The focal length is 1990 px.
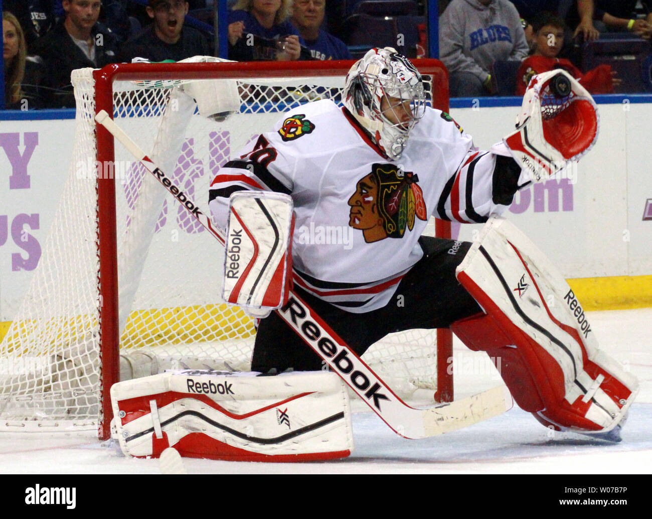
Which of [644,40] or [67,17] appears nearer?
[67,17]

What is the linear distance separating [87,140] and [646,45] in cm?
538

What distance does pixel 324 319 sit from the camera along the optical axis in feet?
16.0

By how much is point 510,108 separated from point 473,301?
3940mm

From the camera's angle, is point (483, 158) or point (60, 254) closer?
point (483, 158)

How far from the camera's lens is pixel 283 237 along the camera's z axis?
4.37 meters

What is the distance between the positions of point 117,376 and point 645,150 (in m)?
4.40

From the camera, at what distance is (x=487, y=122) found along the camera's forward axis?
28.3ft

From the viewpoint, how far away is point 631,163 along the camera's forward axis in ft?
29.5

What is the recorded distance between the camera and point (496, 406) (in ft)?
15.1

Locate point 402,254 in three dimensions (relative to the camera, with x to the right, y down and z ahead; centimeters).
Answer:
(18, -1, 481)

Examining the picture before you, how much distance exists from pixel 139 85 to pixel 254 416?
1577mm

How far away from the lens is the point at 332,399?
173 inches

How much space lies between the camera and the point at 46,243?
5.81 metres

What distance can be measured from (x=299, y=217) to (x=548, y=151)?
0.64 meters

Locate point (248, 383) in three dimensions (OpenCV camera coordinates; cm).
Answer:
(-17, 28, 447)

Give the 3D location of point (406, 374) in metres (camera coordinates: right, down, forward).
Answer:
(0.26, 0.36, 6.32)

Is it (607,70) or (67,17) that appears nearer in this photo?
(67,17)

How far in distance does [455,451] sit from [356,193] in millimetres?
646

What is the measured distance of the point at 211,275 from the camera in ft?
23.8

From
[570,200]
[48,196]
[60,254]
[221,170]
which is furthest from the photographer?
[570,200]

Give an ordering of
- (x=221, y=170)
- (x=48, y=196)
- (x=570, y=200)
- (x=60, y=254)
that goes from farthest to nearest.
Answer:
(x=570, y=200)
(x=48, y=196)
(x=60, y=254)
(x=221, y=170)

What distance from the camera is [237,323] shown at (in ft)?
23.1
